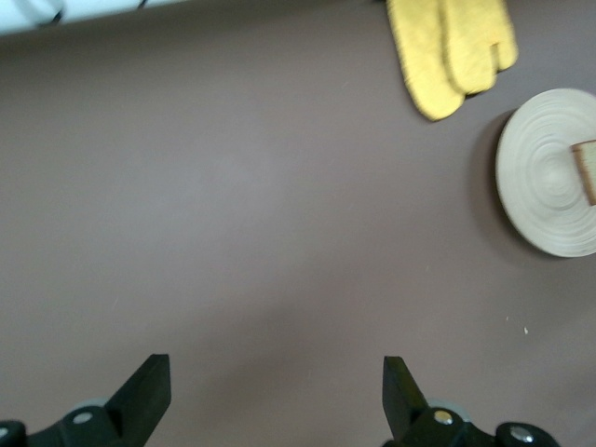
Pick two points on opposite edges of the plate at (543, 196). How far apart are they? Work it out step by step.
Physical span ~ 27.3 cm
Opposite edges: (545, 92), (545, 250)
Span in pixels = 250 - 92 = 158 px
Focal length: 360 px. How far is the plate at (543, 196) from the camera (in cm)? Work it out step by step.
Depth = focal length * physical span / span in pixels = 360 * 27.3 / 158 = 62.2 cm
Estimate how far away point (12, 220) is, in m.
0.467
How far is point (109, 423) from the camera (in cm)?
10.3
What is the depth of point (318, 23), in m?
0.565
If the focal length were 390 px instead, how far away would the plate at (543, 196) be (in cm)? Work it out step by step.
Depth = focal length * physical span / span in pixels = 390 * 27.3 / 158 = 67.4 cm
